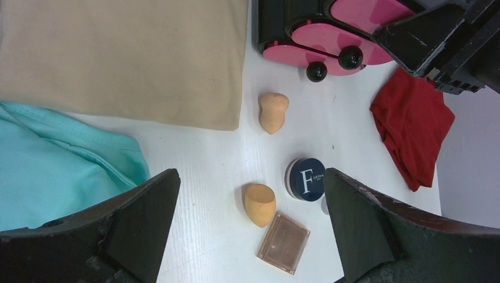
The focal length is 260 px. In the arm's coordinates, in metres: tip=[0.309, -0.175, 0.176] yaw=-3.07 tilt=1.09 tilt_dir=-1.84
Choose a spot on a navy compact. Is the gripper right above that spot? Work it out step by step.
Navy compact: at (304, 174)
Where the gripper would land: (177, 172)
Gap right in the image ≈ 0.179 m
Gap up in the image ≈ -0.006 m
Image right, in the arm's axes = (cos(yaw), sin(yaw)) = (cos(-3.07), sin(-3.07)) = (-0.997, -0.072)
Image up, in the arm's axes = (-sin(yaw), cos(yaw)) = (0.072, -0.997)
Move = gap right * image right + gap up * image up = 0.179 * (-0.997, -0.072) + (-0.006) * (0.072, -0.997) = (-0.179, -0.007) m
Target = tip + move = (0.309, -0.175) + (-0.179, -0.007) = (0.130, -0.182) m
Distance to move = sqrt((-0.179)^2 + (-0.007)^2) = 0.179 m
Lined up (within 0.02 m)? 0.179 >= 0.02, so no
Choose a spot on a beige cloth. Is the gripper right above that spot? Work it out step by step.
Beige cloth: at (134, 59)
Where the gripper would land: (177, 172)
Gap right in the image ≈ -0.048 m
Gap up in the image ≈ 0.114 m
Image right, in the arm's axes = (cos(yaw), sin(yaw)) = (cos(-3.07), sin(-3.07)) = (-0.997, -0.072)
Image up, in the arm's axes = (-sin(yaw), cos(yaw)) = (0.072, -0.997)
Move = gap right * image right + gap up * image up = -0.048 * (-0.997, -0.072) + 0.114 * (0.072, -0.997) = (0.056, -0.110) m
Target = tip + move = (0.309, -0.175) + (0.056, -0.110) = (0.365, -0.285) m
Distance to move = sqrt(0.056^2 + (-0.110)^2) = 0.123 m
Lined up (within 0.02 m)? 0.123 >= 0.02, so no
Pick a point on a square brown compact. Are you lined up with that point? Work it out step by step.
Square brown compact: at (282, 247)
Where the gripper would land: (177, 172)
Gap right in the image ≈ 0.153 m
Gap up in the image ≈ -0.109 m
Image right, in the arm's axes = (cos(yaw), sin(yaw)) = (cos(-3.07), sin(-3.07)) = (-0.997, -0.072)
Image up, in the arm's axes = (-sin(yaw), cos(yaw)) = (0.072, -0.997)
Move = gap right * image right + gap up * image up = 0.153 * (-0.997, -0.072) + (-0.109) * (0.072, -0.997) = (-0.160, 0.098) m
Target = tip + move = (0.309, -0.175) + (-0.160, 0.098) = (0.149, -0.077) m
Distance to move = sqrt((-0.160)^2 + 0.098^2) = 0.188 m
Lined up (within 0.02 m)? 0.188 >= 0.02, so no
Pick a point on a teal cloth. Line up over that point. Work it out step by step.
Teal cloth: at (72, 164)
Where the gripper would land: (177, 172)
Gap right in the image ≈ -0.095 m
Gap up in the image ≈ 0.008 m
Image right, in the arm's axes = (cos(yaw), sin(yaw)) = (cos(-3.07), sin(-3.07)) = (-0.997, -0.072)
Image up, in the arm's axes = (-sin(yaw), cos(yaw)) = (0.072, -0.997)
Move = gap right * image right + gap up * image up = -0.095 * (-0.997, -0.072) + 0.008 * (0.072, -0.997) = (0.095, -0.001) m
Target = tip + move = (0.309, -0.175) + (0.095, -0.001) = (0.404, -0.176) m
Distance to move = sqrt(0.095^2 + (-0.001)^2) = 0.095 m
Lined up already (within 0.02 m)? 0.095 >= 0.02, so no
